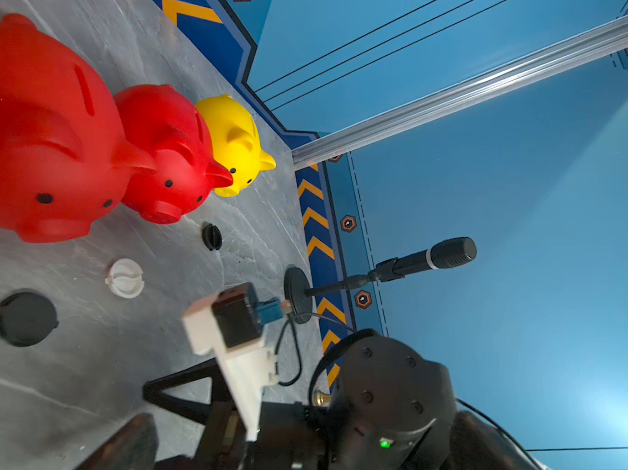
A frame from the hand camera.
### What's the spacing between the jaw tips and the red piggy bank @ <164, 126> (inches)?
That's about 9.9 inches.

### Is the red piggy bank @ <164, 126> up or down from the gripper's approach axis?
The gripper should go up.

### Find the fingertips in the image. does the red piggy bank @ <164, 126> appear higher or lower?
In the image, the red piggy bank @ <164, 126> appears higher than the fingertips.

